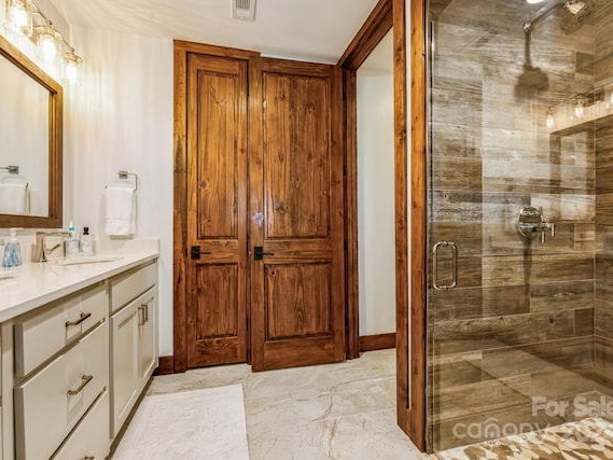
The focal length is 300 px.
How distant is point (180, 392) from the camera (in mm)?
1958

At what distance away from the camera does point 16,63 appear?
1.52 m

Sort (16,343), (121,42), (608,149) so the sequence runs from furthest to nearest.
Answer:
(121,42), (608,149), (16,343)

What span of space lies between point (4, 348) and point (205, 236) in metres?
1.60

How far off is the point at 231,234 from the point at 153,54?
1.45m

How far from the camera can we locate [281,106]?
240 centimetres

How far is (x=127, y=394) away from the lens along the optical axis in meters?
1.52

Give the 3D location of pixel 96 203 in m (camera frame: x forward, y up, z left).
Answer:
(2.10, 0.19, 1.49)

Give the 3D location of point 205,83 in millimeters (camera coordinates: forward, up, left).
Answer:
(2300, 1121, 779)

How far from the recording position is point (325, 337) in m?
2.45

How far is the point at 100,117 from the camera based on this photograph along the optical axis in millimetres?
2114

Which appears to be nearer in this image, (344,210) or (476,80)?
(476,80)

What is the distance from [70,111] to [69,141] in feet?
0.67

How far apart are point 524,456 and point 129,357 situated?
6.64ft

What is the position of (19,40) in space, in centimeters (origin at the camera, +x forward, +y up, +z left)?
(156, 100, 151)

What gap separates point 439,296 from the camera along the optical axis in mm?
1526

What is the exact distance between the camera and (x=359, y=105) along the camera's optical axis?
2.65 metres

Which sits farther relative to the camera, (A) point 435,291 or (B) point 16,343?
(A) point 435,291

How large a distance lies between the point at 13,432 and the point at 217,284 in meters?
1.58

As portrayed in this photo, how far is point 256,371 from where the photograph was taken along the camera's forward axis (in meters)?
2.27

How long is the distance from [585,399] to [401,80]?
2.04 m

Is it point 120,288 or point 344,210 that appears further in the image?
point 344,210

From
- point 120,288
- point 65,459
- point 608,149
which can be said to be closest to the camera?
point 65,459
